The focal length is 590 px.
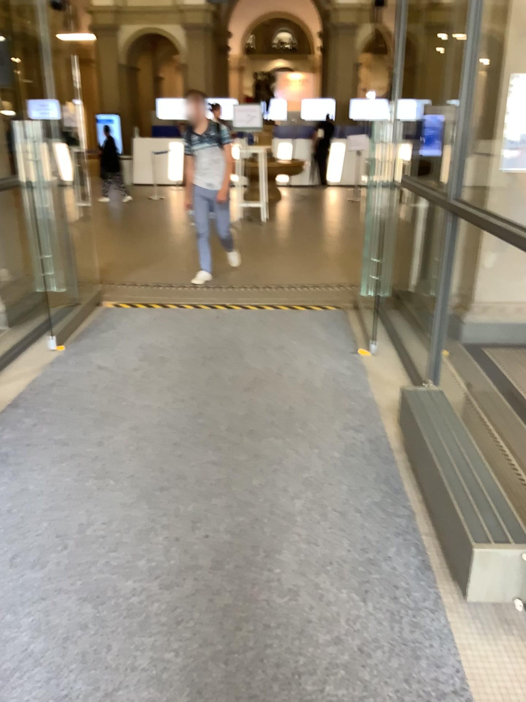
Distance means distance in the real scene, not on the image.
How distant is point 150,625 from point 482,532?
1.11 meters

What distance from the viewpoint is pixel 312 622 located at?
6.22 ft

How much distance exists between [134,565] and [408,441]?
1.23 m

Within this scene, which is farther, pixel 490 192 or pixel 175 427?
pixel 490 192

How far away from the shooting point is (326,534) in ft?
7.56

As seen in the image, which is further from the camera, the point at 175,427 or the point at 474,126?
the point at 474,126

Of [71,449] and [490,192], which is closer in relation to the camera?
[71,449]

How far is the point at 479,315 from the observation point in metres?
4.38

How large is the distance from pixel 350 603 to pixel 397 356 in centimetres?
232

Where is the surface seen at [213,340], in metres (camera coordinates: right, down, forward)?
(-0.38, -0.07, 4.39)

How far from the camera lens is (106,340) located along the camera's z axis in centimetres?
439

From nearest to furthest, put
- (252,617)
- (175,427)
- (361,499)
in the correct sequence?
(252,617) < (361,499) < (175,427)

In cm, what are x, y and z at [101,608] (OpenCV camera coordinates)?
(-54, 87, 195)

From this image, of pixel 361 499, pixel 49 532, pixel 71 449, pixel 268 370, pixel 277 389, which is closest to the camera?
pixel 49 532

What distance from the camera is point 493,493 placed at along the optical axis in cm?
205

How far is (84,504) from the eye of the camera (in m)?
2.49

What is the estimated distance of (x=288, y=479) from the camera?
8.75ft

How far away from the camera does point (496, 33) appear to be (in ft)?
12.3

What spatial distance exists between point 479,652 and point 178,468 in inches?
58.2

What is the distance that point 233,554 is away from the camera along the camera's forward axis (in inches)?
86.8

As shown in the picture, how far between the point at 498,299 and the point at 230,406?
2.25 metres

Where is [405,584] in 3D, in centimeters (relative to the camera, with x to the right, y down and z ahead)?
(49, 82, 205)

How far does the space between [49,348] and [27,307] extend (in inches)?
26.1
